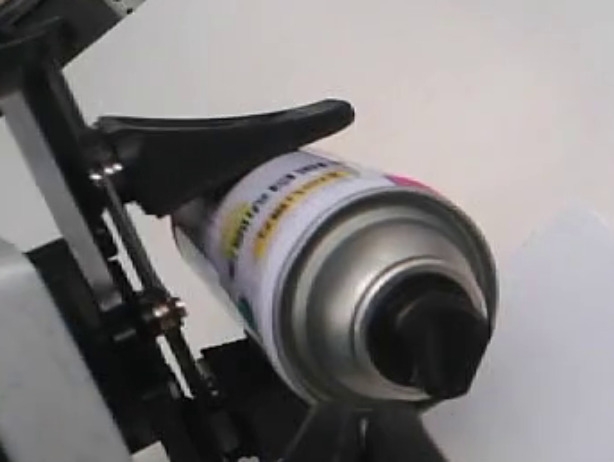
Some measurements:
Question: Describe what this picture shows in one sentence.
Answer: A black robotic gripper is holding a spray can on its side, with the can's metal top and black nozzle facing the camera, against a pale background.

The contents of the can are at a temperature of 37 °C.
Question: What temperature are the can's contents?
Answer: The can's contents are at 37 °C.

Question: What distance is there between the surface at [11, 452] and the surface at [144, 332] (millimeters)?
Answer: 70 mm

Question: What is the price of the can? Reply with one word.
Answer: Unknown

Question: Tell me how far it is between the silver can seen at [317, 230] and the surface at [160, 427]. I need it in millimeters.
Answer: 94 mm

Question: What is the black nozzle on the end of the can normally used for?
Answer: Spraying out the contents

